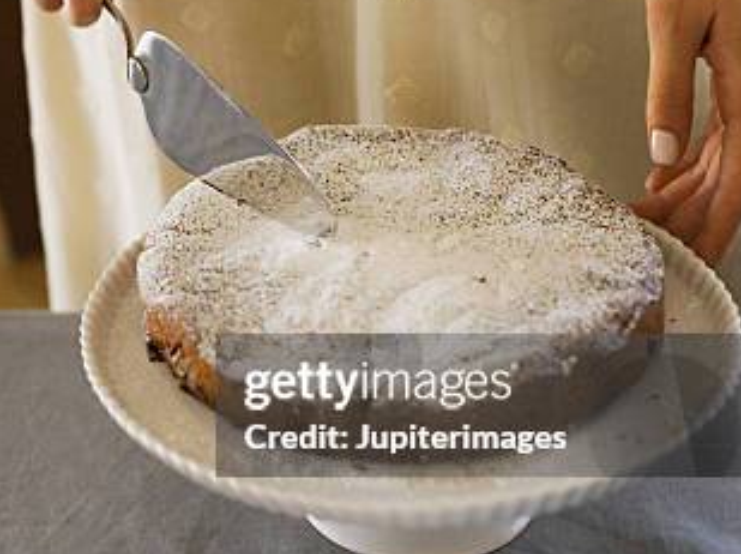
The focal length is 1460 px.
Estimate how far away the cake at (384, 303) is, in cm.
67.2
